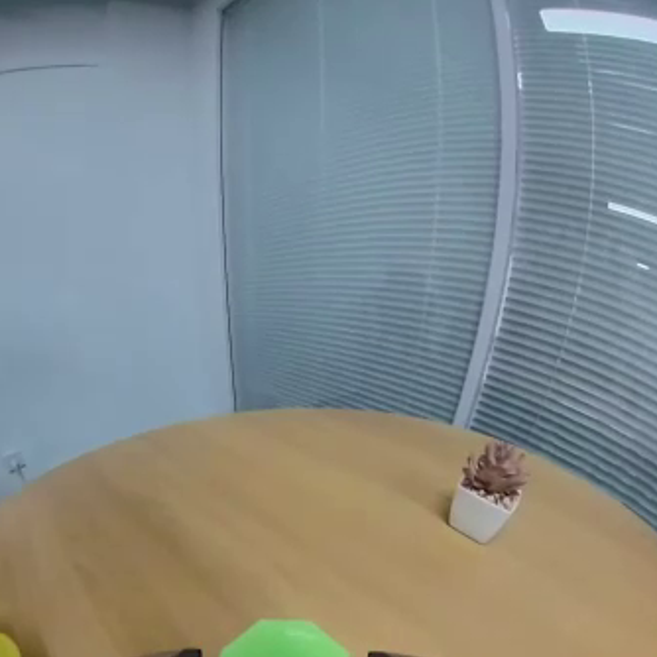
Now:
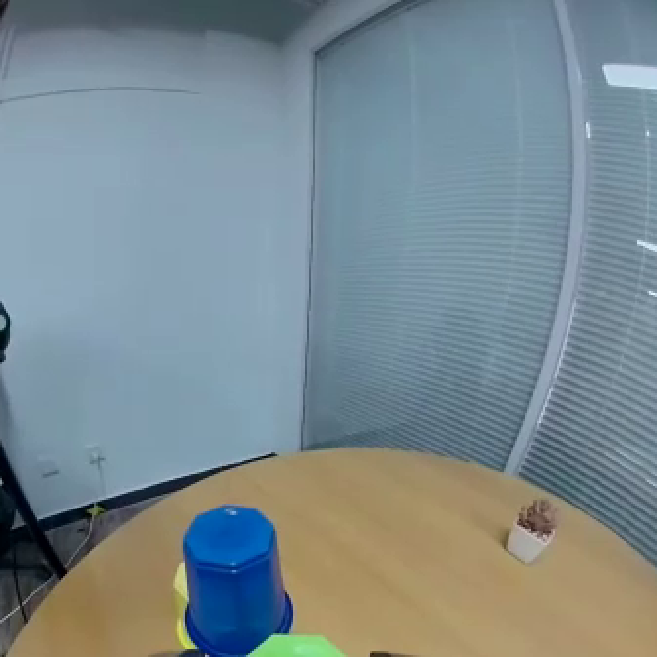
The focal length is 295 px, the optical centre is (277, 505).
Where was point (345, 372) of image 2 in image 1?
[271, 347]
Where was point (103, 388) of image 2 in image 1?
[13, 390]
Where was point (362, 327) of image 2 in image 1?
[284, 294]
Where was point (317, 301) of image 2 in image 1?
[237, 273]
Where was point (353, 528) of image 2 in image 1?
[207, 525]
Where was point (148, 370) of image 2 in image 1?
[60, 366]
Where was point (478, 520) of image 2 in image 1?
[409, 495]
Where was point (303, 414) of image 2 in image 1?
[235, 391]
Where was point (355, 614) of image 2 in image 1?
out of view
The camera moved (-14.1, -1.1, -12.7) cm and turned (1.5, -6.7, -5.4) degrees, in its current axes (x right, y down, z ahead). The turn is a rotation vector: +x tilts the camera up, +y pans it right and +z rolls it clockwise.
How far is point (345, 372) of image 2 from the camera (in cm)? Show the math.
Match in image 1: (271, 347)
Lens distortion: too large to triangulate
Depth by eye ≈ 127.8 cm
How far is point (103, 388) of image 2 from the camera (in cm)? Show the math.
Match in image 1: (13, 390)
Lens distortion: too large to triangulate
Depth by eye ≈ 129.6 cm
